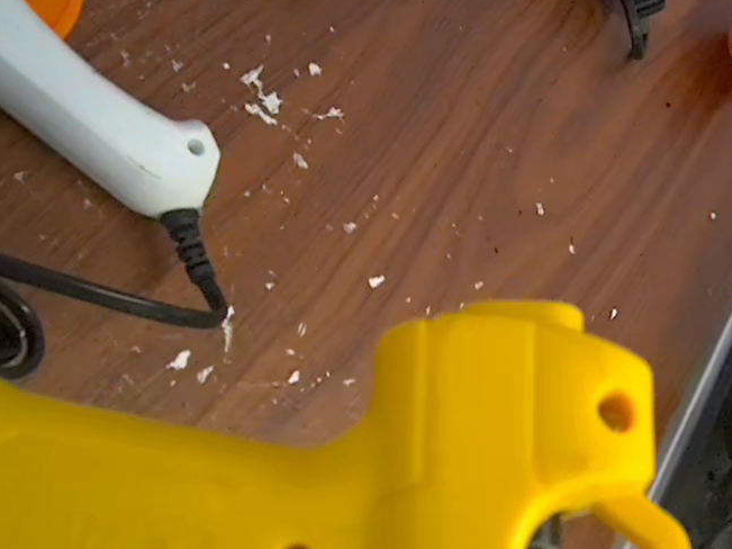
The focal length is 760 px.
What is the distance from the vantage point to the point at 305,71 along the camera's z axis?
11.72 inches

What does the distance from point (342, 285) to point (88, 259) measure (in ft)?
0.277

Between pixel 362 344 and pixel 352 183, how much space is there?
5.7cm

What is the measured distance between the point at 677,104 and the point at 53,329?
0.352 meters

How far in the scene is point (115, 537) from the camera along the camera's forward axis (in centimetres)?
8.4

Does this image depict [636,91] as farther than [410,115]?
Yes

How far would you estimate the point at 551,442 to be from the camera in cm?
7.7

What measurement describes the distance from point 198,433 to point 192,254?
0.154m

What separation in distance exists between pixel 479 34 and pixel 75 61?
0.608ft

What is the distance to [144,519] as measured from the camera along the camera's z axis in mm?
84

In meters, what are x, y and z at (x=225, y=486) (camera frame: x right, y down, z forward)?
(-0.015, 0.022, 0.084)

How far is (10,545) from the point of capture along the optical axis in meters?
0.085

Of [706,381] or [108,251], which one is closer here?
[108,251]

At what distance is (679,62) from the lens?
44.3 centimetres

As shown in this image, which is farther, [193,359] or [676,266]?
[676,266]

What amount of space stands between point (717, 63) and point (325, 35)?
287mm

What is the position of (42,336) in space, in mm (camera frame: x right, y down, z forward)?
(-81, 17, 211)

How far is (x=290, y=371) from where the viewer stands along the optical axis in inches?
10.45

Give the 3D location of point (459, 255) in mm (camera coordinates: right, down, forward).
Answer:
(41, -5, 319)

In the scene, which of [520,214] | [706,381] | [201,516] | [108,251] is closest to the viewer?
[201,516]

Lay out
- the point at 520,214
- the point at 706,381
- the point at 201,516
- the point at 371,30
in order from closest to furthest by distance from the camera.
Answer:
1. the point at 201,516
2. the point at 371,30
3. the point at 520,214
4. the point at 706,381

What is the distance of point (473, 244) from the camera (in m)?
0.325

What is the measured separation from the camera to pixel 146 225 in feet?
0.825
